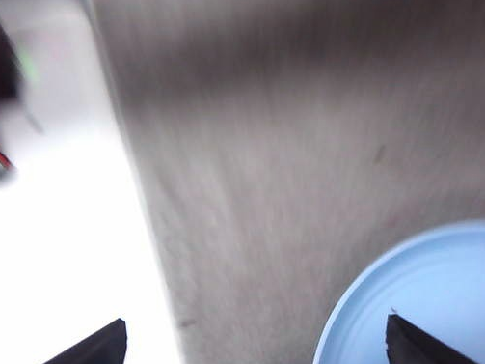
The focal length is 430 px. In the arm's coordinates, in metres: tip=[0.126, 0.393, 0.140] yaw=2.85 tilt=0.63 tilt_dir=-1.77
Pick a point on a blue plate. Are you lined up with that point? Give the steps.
Blue plate: at (474, 283)
Going straight down, the gripper lands at: (271, 335)
Offset right in the picture: about 0.111 m
Offset up in the picture: about 0.029 m
Picture right, in the arm's axes = (cos(yaw), sin(yaw)) = (cos(2.85), sin(2.85)) = (-0.958, 0.287)
Picture up, in the arm's axes = (-sin(yaw), cos(yaw)) = (-0.287, -0.958)
Move = offset right * picture right + offset up * picture up = 0.111 * (-0.958, 0.287) + 0.029 * (-0.287, -0.958) = (-0.115, 0.004) m
Target = tip + move = (0.126, 0.393) + (-0.115, 0.004) = (0.011, 0.397) m
Length of the move = sqrt((-0.115)^2 + 0.004^2) = 0.115 m
Lined up (within 0.02 m)? 0.115 >= 0.02, so no
